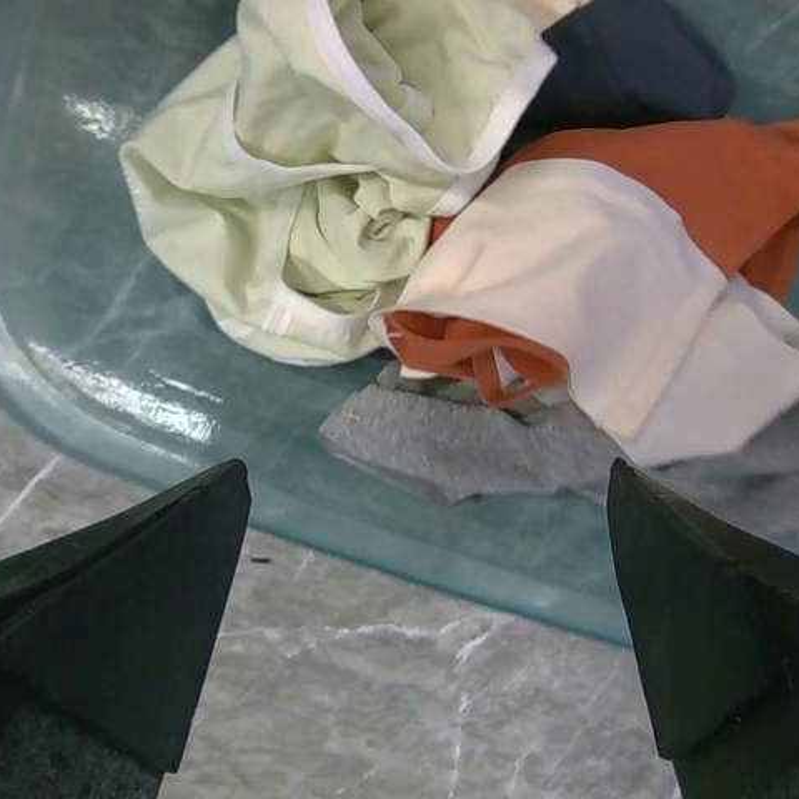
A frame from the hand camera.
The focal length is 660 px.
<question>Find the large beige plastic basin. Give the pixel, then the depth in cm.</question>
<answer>I can't answer that: there isn't a large beige plastic basin in the photo.</answer>
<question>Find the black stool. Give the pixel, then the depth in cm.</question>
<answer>The camera can't see the black stool from here.</answer>
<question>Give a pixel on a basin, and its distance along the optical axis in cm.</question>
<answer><19, 333>, 29.9 cm</answer>
